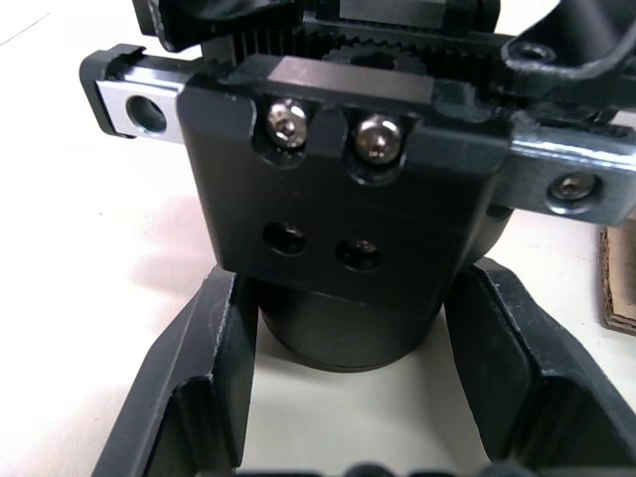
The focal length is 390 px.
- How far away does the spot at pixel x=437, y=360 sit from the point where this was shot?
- 90 mm
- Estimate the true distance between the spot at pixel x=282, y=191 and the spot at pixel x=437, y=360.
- 60 mm
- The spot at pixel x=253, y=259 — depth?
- 61 mm
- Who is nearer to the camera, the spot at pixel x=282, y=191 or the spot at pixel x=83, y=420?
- The spot at pixel x=282, y=191
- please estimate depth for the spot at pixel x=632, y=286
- 95 mm
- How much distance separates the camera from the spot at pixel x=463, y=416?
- 81 mm
